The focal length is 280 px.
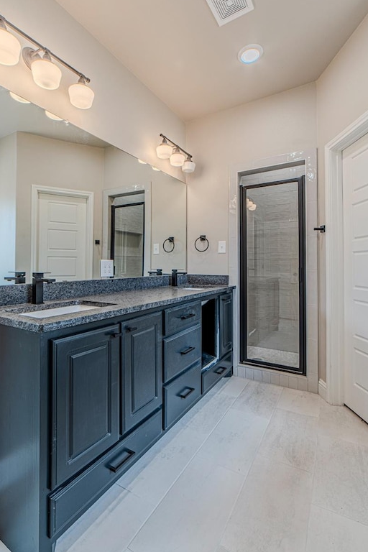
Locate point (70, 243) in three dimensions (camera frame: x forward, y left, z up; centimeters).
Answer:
(185, 78, 23)

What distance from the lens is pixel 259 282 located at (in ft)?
9.63

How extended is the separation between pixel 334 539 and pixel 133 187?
7.91 feet

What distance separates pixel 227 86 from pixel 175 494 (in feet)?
10.0

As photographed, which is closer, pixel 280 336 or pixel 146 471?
pixel 146 471

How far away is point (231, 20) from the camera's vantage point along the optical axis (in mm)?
1767

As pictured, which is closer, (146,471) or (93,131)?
(146,471)

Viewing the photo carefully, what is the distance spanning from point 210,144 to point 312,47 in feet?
4.03

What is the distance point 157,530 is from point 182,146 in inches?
125

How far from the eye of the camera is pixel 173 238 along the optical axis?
2.99 meters

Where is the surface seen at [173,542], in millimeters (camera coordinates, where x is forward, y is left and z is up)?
(1240, 48, -1069)

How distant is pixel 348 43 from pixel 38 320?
2.73m

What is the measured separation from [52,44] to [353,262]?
2575 millimetres

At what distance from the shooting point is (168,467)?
1.65 metres

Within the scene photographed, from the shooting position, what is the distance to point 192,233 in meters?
3.15

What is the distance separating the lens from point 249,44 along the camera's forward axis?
198 cm

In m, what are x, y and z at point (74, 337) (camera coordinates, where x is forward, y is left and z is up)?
(1.15, 0.45, -0.24)

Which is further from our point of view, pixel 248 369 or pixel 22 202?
pixel 248 369

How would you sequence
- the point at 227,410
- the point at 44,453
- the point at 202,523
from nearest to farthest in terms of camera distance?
the point at 44,453 < the point at 202,523 < the point at 227,410

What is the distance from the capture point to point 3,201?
143 cm

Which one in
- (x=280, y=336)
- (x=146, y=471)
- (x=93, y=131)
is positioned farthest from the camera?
(x=280, y=336)

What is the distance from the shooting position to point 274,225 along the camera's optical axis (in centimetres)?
281

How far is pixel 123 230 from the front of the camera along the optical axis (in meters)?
2.31
